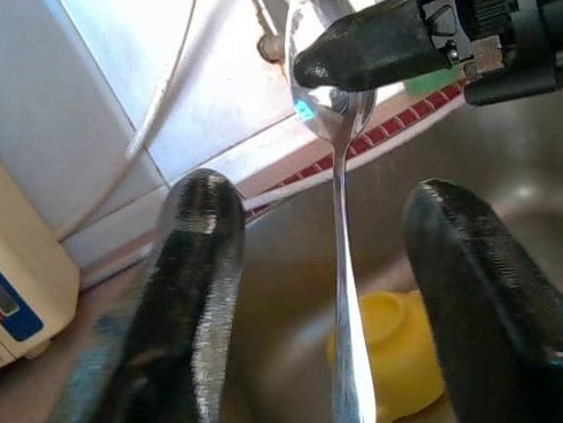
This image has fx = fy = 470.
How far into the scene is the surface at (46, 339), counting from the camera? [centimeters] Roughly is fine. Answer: 32 cm.
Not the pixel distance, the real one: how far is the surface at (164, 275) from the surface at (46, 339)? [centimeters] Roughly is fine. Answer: 30 cm.
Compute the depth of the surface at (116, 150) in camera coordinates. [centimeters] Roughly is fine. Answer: 45 cm.
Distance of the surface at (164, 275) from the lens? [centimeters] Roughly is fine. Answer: 7 cm.
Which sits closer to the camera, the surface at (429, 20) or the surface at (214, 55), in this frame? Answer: The surface at (429, 20).
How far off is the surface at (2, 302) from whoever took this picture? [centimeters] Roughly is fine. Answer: 30 cm.
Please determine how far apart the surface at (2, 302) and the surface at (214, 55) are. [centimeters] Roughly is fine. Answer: 29 cm.
